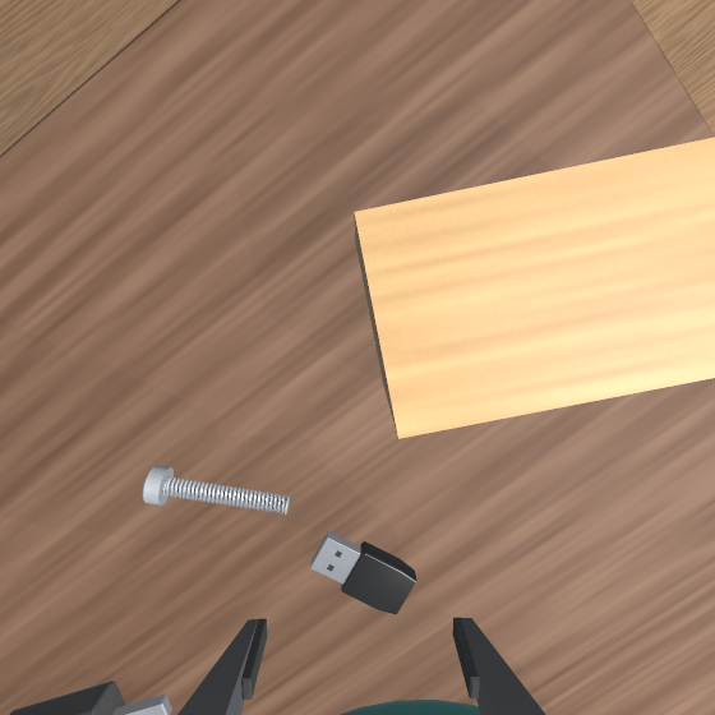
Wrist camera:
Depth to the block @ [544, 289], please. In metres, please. ~0.088 m.
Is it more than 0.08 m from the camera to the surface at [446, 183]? Yes.
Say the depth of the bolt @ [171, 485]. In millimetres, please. ~142 mm.
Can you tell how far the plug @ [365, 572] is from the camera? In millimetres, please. ~146 mm.
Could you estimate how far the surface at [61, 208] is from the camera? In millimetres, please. ~138 mm.
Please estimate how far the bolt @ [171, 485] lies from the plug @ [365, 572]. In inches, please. ~2.6 in.
